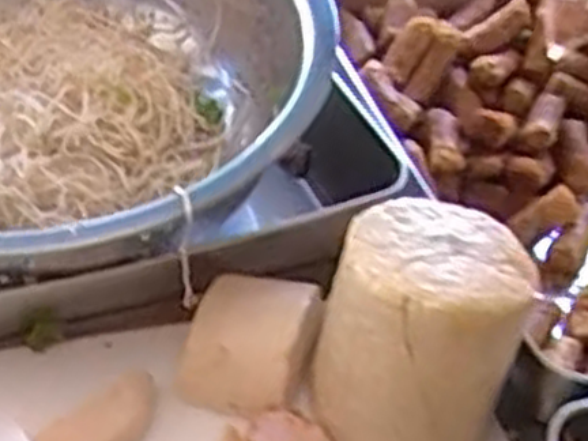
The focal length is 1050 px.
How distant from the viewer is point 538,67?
2.470ft

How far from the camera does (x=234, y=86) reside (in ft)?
2.328

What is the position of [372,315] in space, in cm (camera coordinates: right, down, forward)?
(3.7, 4.5, 49.6)

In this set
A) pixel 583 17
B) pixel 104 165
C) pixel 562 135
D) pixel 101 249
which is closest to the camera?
pixel 583 17

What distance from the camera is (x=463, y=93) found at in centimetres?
75.2

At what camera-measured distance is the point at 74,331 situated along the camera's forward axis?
596mm

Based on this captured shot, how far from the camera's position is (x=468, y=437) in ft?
1.734

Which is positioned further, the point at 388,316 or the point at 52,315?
the point at 52,315

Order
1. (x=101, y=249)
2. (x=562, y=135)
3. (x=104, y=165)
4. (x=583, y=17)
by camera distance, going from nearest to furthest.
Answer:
(x=583, y=17)
(x=101, y=249)
(x=104, y=165)
(x=562, y=135)

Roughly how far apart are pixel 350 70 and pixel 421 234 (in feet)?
0.684

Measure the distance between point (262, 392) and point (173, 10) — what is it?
313 millimetres

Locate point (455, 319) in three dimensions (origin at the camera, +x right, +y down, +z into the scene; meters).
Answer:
(0.073, 0.045, 0.484)

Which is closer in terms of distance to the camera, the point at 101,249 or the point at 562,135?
the point at 101,249

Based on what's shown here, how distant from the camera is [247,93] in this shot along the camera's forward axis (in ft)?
2.330

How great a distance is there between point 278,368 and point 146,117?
21.2 cm

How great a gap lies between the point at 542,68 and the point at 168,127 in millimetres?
265

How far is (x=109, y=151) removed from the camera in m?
0.656

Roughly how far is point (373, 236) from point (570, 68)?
0.293m

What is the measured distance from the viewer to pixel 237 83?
28.09 inches

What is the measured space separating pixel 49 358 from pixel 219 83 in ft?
0.760

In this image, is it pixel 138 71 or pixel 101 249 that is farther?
pixel 138 71

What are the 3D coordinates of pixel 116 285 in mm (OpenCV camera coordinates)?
(-99, 36, 579)

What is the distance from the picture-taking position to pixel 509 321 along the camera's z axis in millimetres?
490
